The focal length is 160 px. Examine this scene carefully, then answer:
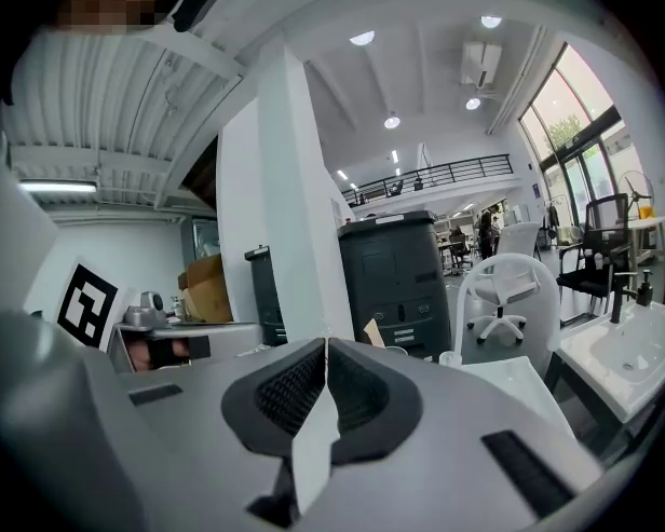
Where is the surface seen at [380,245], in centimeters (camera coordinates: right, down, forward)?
(22.5, -9.5, 74.4)

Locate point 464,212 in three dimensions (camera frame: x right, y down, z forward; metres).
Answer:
(4.697, -1.878, 4.720)

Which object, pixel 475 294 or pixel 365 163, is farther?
pixel 365 163

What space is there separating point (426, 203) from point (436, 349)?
17.889 feet

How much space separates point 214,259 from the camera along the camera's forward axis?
1.15 meters

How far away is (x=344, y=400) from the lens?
0.288 feet

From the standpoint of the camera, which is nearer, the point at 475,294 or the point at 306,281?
the point at 306,281

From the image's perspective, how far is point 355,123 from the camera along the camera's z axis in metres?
4.10

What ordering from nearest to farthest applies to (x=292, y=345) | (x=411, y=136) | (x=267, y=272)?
(x=292, y=345) → (x=267, y=272) → (x=411, y=136)

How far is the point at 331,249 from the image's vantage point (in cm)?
66.8

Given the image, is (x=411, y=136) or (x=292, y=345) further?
(x=411, y=136)

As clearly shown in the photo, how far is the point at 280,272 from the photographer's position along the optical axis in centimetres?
60.5

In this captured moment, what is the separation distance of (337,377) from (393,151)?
6462 mm

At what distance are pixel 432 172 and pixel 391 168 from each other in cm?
145.9

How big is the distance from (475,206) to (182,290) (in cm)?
756.6

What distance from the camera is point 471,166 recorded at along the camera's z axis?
3.85 meters

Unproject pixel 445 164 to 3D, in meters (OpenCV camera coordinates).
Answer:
(3.677, -3.259, 4.159)

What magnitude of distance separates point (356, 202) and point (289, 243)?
5.62 metres

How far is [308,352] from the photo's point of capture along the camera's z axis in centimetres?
9.0

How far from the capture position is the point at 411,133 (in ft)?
13.47

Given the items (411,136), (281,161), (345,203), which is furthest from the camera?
(411,136)

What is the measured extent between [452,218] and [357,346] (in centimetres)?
665.1

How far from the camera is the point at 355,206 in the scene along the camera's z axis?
18.261 ft
